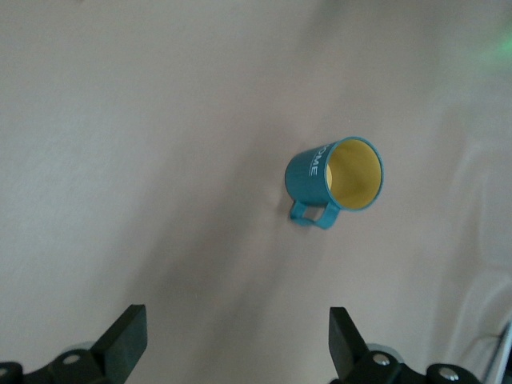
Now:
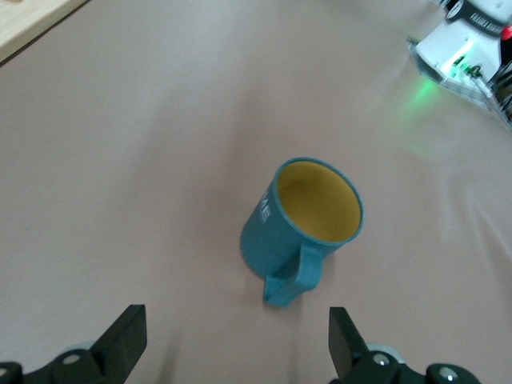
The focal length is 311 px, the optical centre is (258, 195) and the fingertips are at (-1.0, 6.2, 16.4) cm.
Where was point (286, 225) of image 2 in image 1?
[324, 187]
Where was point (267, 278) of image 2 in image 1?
[297, 201]
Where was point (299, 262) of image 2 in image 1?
[323, 212]
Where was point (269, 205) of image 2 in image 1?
[318, 167]
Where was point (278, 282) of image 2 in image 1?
[304, 207]
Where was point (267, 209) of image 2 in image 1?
[316, 169]
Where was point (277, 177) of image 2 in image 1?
[332, 149]
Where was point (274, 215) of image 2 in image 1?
[318, 176]
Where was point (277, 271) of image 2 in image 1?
[305, 202]
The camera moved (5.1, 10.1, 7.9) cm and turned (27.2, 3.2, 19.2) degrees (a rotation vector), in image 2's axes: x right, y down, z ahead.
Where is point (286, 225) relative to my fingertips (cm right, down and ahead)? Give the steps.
In image 1: (324, 187)
Lens distortion: small
Without the rotation = (324, 187) rotated by (-27.2, -3.2, -19.2) degrees = (331, 319)
Shift in y = 319 - 225 = 94 px
Pixels from centre = 319 - 195 = 124 px
Depth = (focal length · move down - pixels from centre · move ahead) / shift = (311 · 10.1 - 124 · 7.9) / 94 = (3141.1 - 979.6) / 94 = 2161.5 / 94 = 23.0 cm
Right of the camera = (x - centre x) · depth / focal length = (286 - 258) · 23.0 / 311 = 2.1 cm
Down from the camera = (y - centre y) · depth / focal length = (225 - 195) · 23.0 / 311 = 2.2 cm
Offset = (right, down, depth) - fingertips = (2.1, 2.2, 23.0) - (-1.0, 6.2, 16.4) = (3.1, -4.0, 6.6) cm
If I closed now, would that point be between the fingertips? no
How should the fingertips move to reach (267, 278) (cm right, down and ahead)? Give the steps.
In image 1: (297, 201)
Lens distortion: small
Without the rotation = (297, 201) rotated by (-27.2, -3.2, -19.2) degrees = (310, 346)
Shift in y = 346 - 278 = 68 px
Pixels from centre = 346 - 195 = 151 px
Depth = (focal length · move down - pixels from centre · move ahead) / shift = (311 · 10.1 - 151 · 7.9) / 68 = (3141.1 - 1192.9) / 68 = 1948.2 / 68 = 28.7 cm
Right of the camera = (x - centre x) · depth / focal length = (267 - 258) · 28.7 / 311 = 0.8 cm
Down from the camera = (y - centre y) · depth / focal length = (278 - 195) · 28.7 / 311 = 7.7 cm
Offset = (right, down, depth) - fingertips = (0.8, 7.7, 28.7) - (-1.0, 6.2, 16.4) = (1.8, 1.5, 12.3) cm
If I closed now, would that point be between the fingertips? no
